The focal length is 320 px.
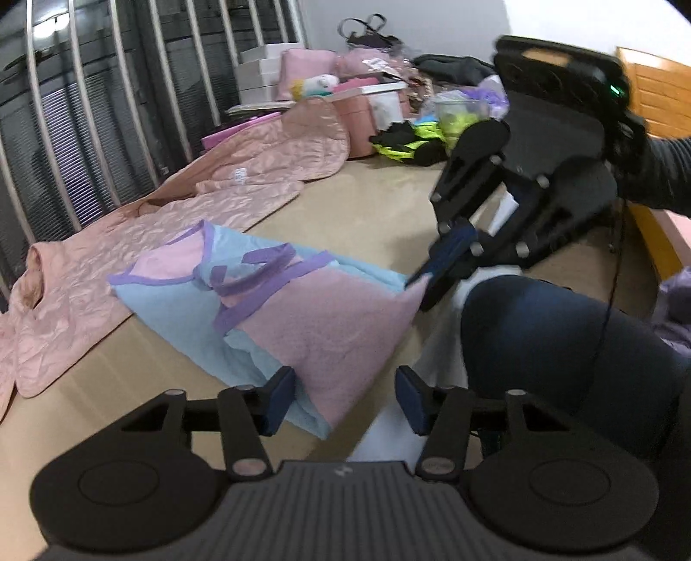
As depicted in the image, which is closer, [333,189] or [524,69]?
[524,69]

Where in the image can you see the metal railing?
(87,108)

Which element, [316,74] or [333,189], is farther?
[316,74]

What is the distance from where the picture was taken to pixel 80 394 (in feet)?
0.68

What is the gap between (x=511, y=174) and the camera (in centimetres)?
17.2

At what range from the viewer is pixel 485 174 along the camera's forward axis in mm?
181

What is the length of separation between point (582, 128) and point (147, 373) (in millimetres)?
349

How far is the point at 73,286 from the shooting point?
1.356 ft

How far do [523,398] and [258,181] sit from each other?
60.1 centimetres

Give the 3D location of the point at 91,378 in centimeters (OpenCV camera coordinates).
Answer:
(-23.3, 7.8, 22.1)

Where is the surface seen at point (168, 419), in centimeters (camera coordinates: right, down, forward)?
(-4.8, 3.4, 7.4)

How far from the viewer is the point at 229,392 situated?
0.10 meters

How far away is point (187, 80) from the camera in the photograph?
776 millimetres

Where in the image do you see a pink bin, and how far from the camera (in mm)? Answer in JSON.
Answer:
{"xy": [359, 121], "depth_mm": 595}

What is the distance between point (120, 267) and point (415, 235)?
431mm

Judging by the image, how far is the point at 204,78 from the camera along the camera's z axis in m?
0.79

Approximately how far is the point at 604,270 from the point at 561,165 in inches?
57.51

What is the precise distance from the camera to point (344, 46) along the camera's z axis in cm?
101.8

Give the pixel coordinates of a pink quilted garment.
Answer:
[130, 259]

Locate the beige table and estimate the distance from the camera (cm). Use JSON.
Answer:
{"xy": [372, 207], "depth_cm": 39.3}

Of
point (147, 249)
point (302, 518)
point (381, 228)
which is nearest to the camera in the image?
point (302, 518)
